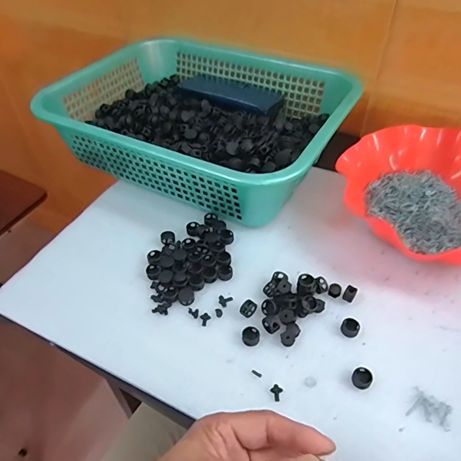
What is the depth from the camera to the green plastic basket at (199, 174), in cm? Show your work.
Edges: (39, 91), (297, 187)
True span across the line of sight ~ 39.2 cm
Apparent span = sqrt((297 - 39)**2 + (187 - 91)**2) = 275 px
Focal length ~ 400 px
Distance = focal length * true span / apparent span = 400 * 39.2 / 275 = 57.0 cm
